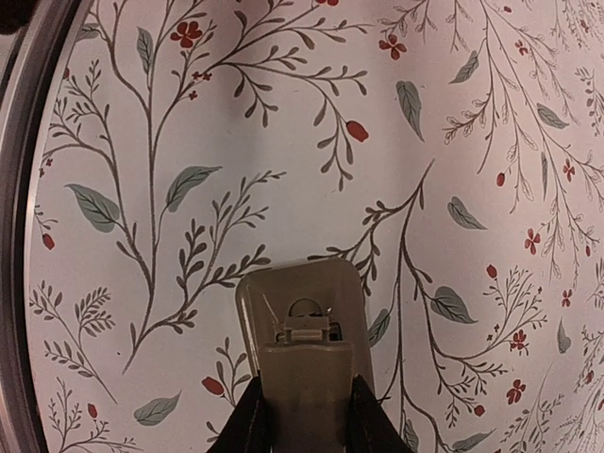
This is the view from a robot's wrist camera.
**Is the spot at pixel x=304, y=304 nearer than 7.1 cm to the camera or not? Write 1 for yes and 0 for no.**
0

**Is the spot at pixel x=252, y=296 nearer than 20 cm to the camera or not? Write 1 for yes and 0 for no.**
1

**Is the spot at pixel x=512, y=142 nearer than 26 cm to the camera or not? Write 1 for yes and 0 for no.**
1

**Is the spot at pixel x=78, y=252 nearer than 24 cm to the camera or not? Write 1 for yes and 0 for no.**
1

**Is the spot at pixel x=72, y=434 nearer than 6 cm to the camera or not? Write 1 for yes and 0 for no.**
0

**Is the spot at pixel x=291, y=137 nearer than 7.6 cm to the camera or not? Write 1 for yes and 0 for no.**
0

